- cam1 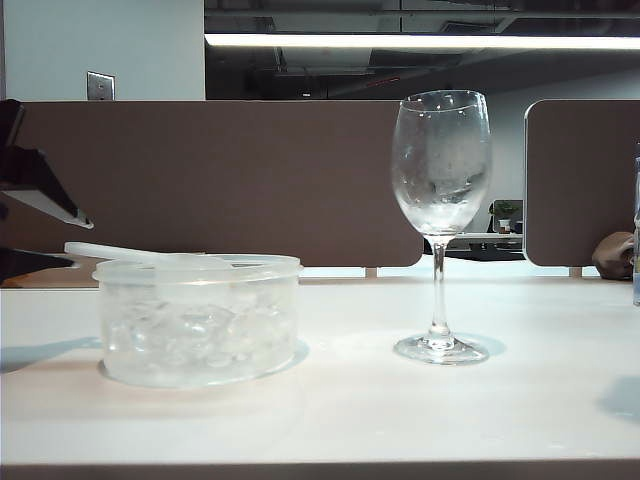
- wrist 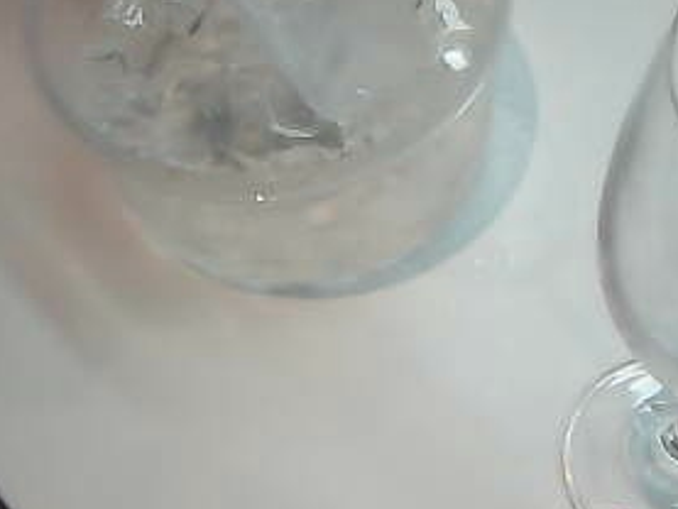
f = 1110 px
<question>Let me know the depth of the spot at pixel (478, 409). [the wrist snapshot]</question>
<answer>37.2 centimetres</answer>
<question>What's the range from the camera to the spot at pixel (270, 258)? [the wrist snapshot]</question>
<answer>38.7 centimetres</answer>
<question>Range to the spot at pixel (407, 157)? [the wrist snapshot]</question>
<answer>35.2 centimetres</answer>
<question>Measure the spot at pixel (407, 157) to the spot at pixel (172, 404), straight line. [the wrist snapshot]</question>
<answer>11.9 centimetres</answer>
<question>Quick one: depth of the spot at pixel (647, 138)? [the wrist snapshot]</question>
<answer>19.3 centimetres</answer>
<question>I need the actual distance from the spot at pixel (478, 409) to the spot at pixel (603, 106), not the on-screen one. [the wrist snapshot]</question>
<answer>13.3 centimetres</answer>
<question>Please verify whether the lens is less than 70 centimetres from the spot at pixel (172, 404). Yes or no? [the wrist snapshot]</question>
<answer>Yes</answer>
